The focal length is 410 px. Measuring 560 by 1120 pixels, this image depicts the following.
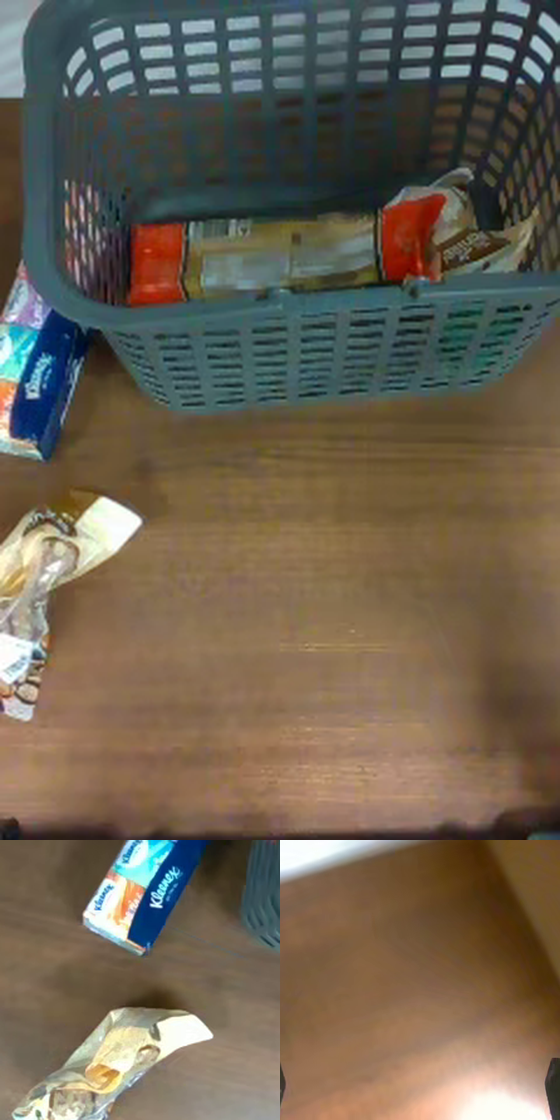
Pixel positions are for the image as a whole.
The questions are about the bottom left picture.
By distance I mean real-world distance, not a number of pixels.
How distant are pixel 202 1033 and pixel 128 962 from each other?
108 mm

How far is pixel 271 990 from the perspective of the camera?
0.466 m

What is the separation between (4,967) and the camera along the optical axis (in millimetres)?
430

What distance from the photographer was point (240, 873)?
47.5 cm

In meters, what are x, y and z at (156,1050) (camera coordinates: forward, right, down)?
(0.395, 0.014, 0.068)

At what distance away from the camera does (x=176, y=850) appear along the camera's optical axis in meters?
0.401

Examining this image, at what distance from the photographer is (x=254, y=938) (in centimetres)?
46.9

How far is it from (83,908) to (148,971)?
0.099 meters

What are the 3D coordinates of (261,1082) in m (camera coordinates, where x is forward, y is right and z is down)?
(0.455, 0.129, 0.111)

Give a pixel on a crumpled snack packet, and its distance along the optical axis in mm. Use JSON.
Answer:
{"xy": [104, 1077], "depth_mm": 364}

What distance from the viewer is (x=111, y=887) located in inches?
15.40

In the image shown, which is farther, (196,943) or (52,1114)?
(196,943)

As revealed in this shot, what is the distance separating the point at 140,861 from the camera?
0.395m

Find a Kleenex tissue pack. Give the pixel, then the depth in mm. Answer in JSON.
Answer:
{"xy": [167, 846], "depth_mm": 400}

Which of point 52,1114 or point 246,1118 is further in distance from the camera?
point 246,1118

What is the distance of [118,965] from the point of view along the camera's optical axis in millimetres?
446

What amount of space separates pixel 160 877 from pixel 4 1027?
0.223m

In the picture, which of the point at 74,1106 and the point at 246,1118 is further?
the point at 246,1118
